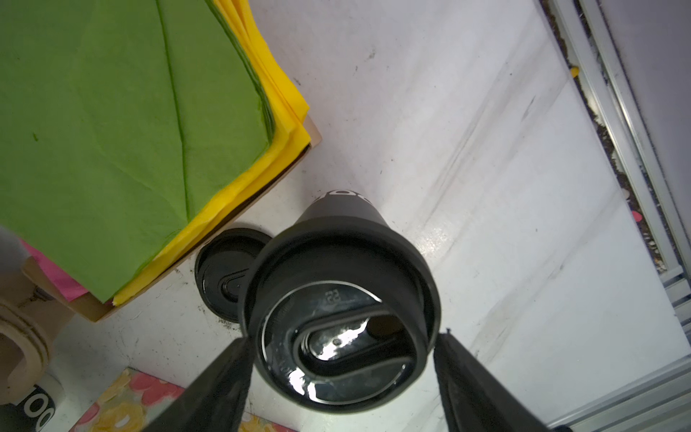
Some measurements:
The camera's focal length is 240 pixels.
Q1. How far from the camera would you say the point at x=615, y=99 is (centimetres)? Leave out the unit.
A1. 20

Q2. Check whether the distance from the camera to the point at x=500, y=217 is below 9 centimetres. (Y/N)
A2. N

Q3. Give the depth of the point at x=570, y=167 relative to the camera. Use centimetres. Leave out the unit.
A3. 19

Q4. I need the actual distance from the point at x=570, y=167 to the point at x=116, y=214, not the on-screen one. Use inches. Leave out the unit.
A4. 13

